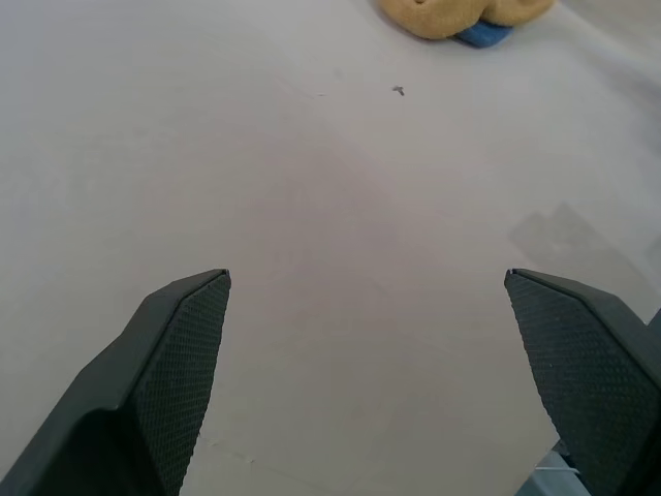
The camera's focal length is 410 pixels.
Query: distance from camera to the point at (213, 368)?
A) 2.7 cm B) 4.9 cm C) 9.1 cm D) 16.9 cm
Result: C
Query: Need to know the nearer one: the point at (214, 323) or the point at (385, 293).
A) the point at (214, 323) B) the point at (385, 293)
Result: A
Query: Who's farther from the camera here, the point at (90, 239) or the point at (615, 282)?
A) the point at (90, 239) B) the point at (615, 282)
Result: B
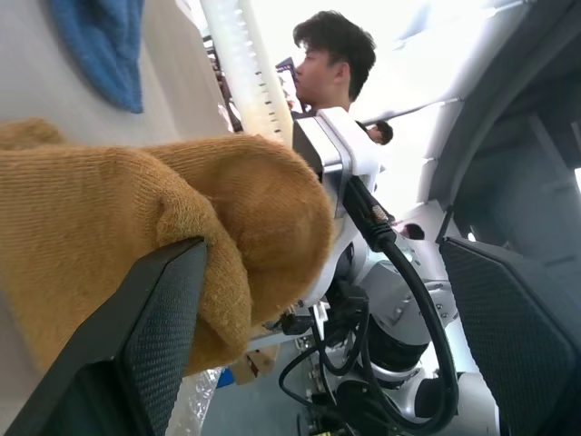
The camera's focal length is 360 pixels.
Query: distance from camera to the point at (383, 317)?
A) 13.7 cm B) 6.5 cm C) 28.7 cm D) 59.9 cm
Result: C
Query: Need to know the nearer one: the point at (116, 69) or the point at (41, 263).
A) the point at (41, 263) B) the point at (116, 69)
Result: A
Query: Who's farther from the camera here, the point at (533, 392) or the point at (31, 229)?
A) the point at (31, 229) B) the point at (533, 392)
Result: A
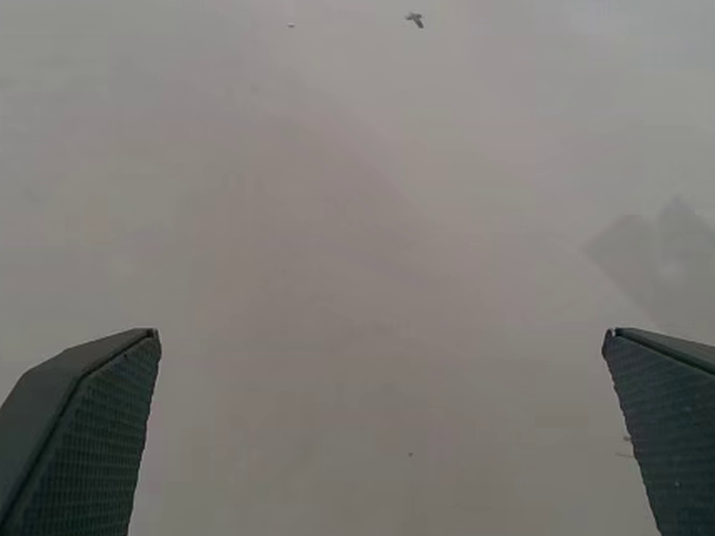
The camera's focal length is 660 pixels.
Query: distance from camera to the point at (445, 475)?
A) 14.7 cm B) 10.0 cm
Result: A
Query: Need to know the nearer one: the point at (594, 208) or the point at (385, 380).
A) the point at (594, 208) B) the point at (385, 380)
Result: B
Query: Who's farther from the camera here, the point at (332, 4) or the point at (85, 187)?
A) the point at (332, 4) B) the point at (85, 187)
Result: A
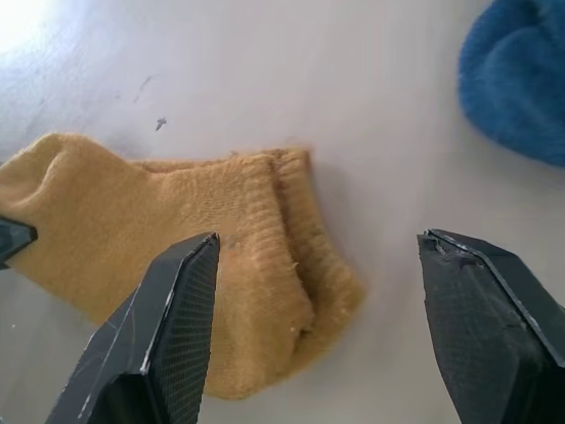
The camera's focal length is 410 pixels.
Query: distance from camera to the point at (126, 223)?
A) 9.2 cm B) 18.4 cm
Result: B
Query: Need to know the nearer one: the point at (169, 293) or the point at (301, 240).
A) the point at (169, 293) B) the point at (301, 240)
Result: A
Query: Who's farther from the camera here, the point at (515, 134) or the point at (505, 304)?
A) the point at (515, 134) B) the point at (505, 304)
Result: A
